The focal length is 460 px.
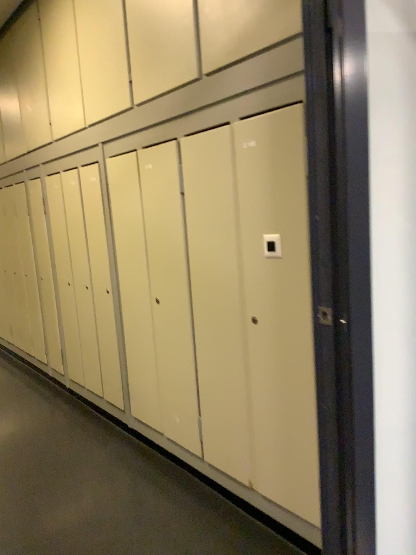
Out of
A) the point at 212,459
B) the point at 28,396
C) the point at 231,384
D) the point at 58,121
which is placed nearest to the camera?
the point at 231,384

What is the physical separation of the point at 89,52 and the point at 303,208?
1840mm

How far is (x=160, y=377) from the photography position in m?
2.57

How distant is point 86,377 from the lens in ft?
11.2

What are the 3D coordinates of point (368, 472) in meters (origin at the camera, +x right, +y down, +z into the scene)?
(0.47, 0.59, 1.35)

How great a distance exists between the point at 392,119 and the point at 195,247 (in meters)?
1.02

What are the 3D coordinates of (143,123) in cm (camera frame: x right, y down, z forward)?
(-33, -76, 238)

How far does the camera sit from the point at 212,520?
2137 millimetres

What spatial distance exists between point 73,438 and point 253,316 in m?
1.81

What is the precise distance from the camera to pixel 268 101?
1689 millimetres

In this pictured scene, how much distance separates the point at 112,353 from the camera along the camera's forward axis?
300cm

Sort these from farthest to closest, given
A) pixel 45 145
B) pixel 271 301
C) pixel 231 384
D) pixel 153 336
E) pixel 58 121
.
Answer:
pixel 45 145
pixel 58 121
pixel 153 336
pixel 231 384
pixel 271 301

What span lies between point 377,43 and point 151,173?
4.20 ft

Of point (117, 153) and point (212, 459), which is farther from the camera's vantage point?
point (117, 153)

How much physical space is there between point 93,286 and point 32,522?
4.68ft

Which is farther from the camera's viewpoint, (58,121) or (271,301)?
(58,121)

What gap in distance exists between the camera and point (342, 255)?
1318mm

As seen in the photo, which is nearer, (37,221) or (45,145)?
(45,145)

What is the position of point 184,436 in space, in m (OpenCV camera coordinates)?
(-0.12, 0.88, 2.46)

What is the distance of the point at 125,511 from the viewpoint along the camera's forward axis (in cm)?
224

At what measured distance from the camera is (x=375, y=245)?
1.41 meters

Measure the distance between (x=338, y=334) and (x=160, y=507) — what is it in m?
1.44

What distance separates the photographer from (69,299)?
3.49 metres
